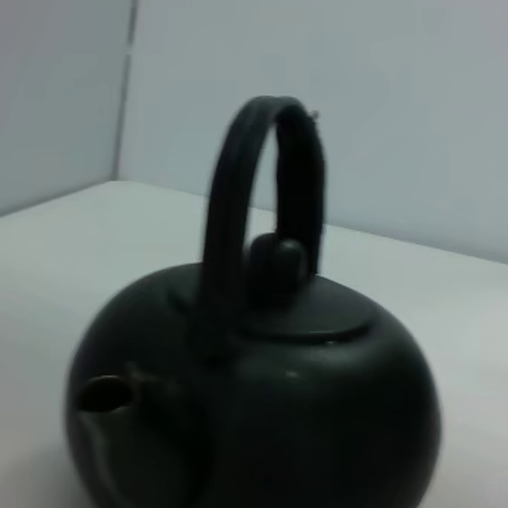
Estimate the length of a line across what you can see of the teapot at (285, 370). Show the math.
Actual size: about 11.7 cm
Edges: (149, 275), (432, 472)
Size in pixels = sqrt((432 - 149)^2 + (472 - 275)^2) = 345 px
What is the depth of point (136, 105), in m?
0.82
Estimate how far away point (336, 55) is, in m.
0.74
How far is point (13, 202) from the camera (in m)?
0.70
